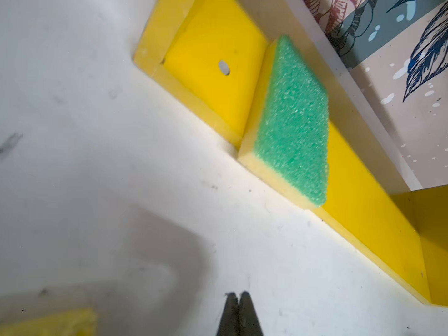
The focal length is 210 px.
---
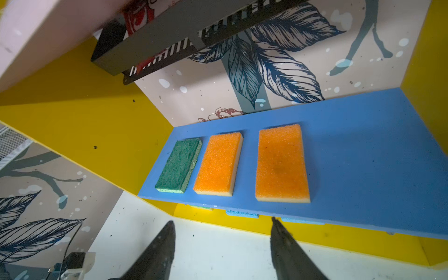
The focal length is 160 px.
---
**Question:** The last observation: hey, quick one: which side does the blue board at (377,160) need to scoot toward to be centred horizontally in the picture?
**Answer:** Left.

